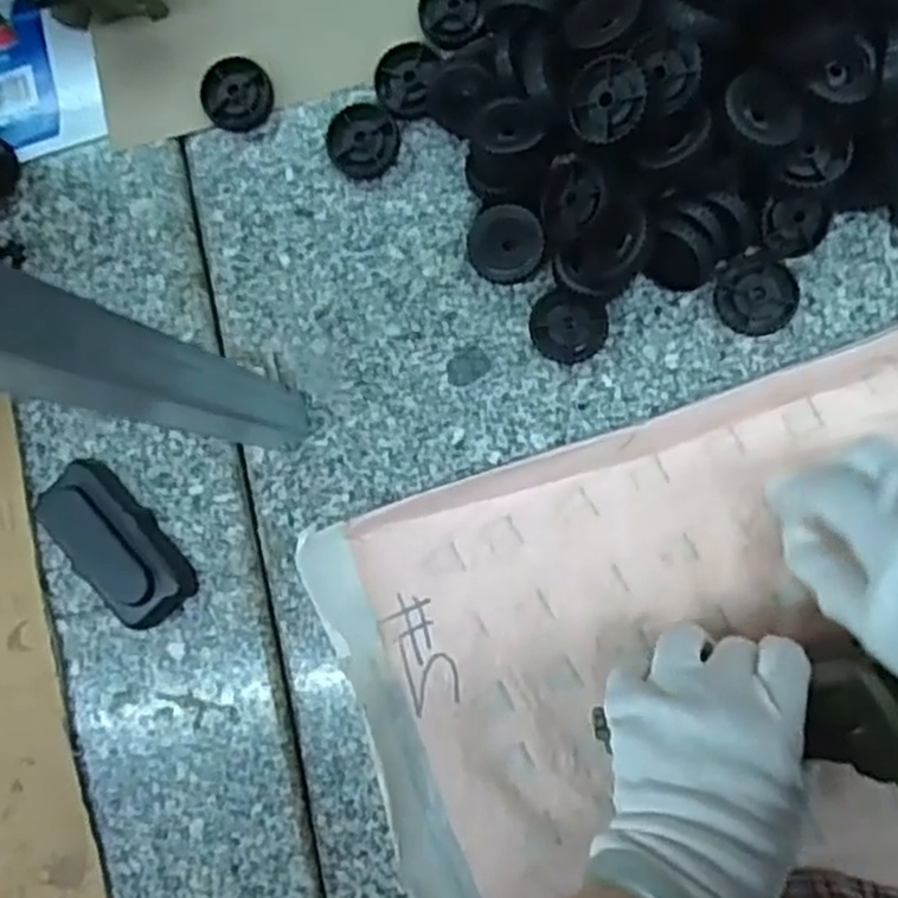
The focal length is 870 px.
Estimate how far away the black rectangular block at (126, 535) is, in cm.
52.3
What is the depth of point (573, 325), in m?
0.500
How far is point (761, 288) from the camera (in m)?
0.480
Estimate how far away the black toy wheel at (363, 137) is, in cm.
52.7
